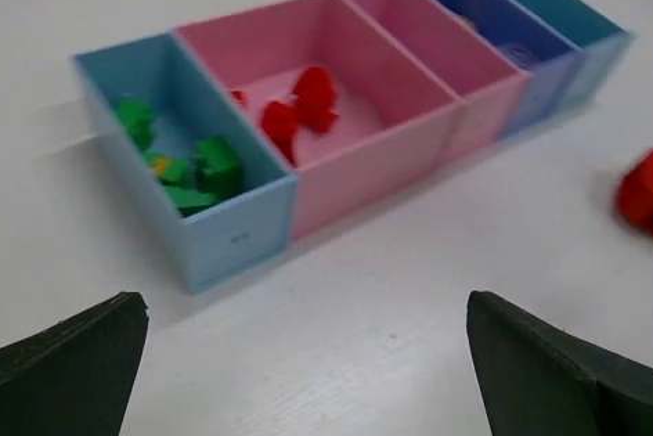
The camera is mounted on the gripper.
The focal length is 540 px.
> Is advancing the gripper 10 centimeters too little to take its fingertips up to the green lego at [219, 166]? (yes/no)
Yes.
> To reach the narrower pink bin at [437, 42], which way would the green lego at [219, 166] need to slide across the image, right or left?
Right.
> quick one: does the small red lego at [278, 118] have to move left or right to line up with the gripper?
Right.
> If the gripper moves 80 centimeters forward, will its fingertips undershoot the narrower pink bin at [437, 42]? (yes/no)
No.
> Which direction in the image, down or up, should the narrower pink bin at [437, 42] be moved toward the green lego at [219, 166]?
Down.
